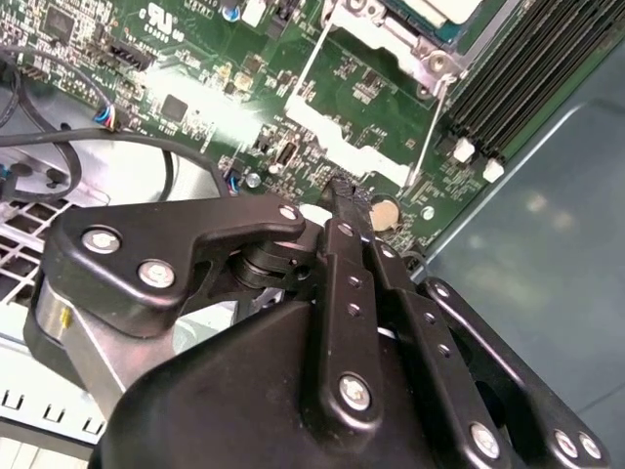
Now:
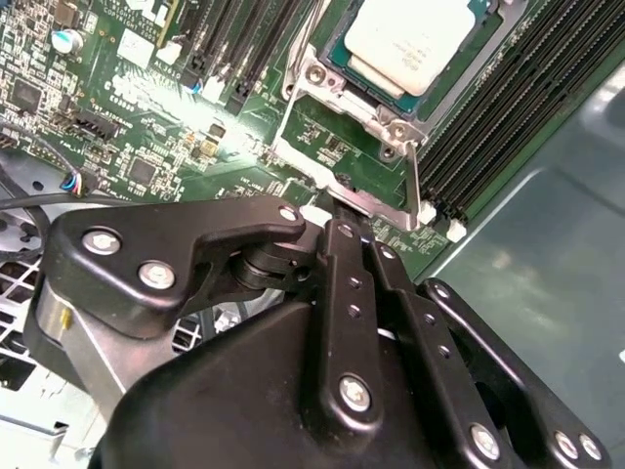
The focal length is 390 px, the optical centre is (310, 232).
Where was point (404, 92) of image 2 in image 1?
[446, 20]
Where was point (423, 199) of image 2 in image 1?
[460, 137]
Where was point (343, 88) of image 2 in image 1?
[383, 16]
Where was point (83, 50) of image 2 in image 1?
out of view
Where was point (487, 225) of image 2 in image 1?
[523, 167]
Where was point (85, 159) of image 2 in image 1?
[116, 95]
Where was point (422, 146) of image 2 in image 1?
[461, 80]
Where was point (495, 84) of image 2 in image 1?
[538, 13]
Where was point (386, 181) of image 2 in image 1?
[421, 120]
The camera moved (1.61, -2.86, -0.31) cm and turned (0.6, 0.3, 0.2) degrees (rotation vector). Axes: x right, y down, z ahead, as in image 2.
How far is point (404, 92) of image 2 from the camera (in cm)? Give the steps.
In image 1: (446, 20)
Lens distortion: small
With the camera's turn undone = (446, 20) rotated by (-0.6, -0.3, -0.2) degrees = (442, 25)
Shift in y = 25 - 92 = -67 px
Pixels from centre = 25 - 232 = -207 px
Depth = (focal length × move down - pixels from centre × move ahead) / shift = (390 × (-2.86) - (-207) × (-0.31)) / (-67) = (-1115.4 - 64.17) / (-67) = -1179.57 / (-67) = 17.6 cm
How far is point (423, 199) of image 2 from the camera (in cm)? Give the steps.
In image 1: (460, 137)
Lens distortion: small
With the camera's turn undone = (460, 137) rotated by (-0.6, -0.3, -0.2) degrees = (457, 141)
Shift in y = 141 - 199 = -58 px
Pixels from centre = 141 - 232 = -91 px
Depth = (focal length × move down - pixels from centre × move ahead) / shift = (390 × (-2.86) - (-91) × (-0.31)) / (-58) = (-1115.4 - 28.21) / (-58) = -1143.61 / (-58) = 19.7 cm
